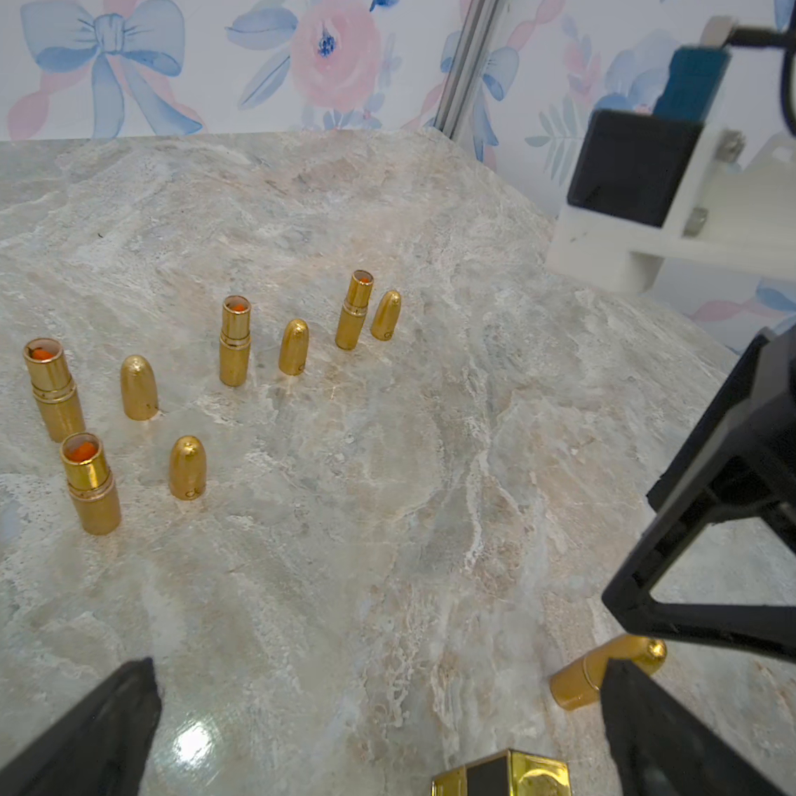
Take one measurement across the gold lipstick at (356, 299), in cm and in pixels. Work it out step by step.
Actual size: about 6.2 cm
Opposite edges: (344, 349), (364, 270)
Size in pixels = sqrt((364 - 344)^2 + (349 - 270)^2) = 81 px
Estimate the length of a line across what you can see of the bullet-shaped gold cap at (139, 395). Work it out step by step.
Actual size: about 4.0 cm
Opposite edges: (135, 354), (142, 420)
Size in pixels = sqrt((142 - 135)^2 + (420 - 354)^2) = 66 px
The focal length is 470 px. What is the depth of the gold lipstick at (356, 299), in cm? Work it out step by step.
Depth = focal length * actual size / size in pixels = 470 * 6.2 / 81 = 36.0 cm
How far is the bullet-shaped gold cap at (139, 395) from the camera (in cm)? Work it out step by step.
Depth = focal length * actual size / size in pixels = 470 * 4.0 / 66 = 28.5 cm
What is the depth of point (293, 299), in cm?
40.0
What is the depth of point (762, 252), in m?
0.12
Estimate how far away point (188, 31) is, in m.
0.48
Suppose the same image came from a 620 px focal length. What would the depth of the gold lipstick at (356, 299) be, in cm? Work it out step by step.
Depth = focal length * actual size / size in pixels = 620 * 6.2 / 81 = 47.5 cm
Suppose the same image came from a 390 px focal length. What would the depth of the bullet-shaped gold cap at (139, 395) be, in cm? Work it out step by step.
Depth = focal length * actual size / size in pixels = 390 * 4.0 / 66 = 23.6 cm
